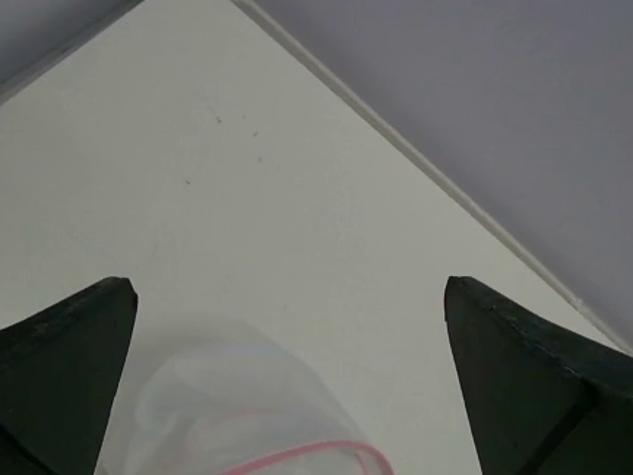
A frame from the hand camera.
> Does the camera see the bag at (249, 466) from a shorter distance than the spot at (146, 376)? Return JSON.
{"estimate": true}
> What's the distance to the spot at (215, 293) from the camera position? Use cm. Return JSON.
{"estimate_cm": 46.5}
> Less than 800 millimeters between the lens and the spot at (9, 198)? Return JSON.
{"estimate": true}
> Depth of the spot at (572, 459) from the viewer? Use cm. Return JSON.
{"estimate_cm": 8.2}
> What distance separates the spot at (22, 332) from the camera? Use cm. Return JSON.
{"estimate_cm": 10.3}
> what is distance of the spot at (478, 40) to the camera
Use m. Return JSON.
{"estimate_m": 0.527}
